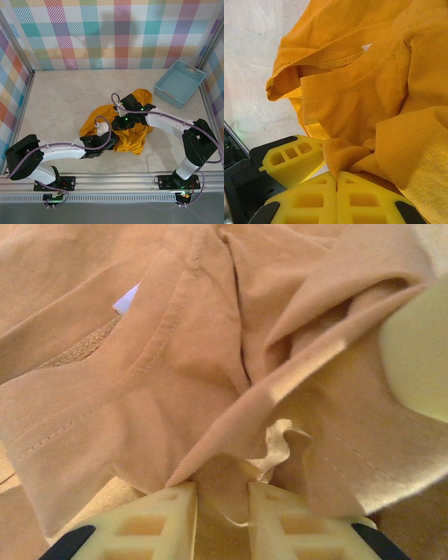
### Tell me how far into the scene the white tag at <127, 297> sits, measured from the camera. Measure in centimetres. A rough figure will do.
About 12 centimeters.

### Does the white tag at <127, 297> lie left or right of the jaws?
For the white tag at <127, 297>, it's left.

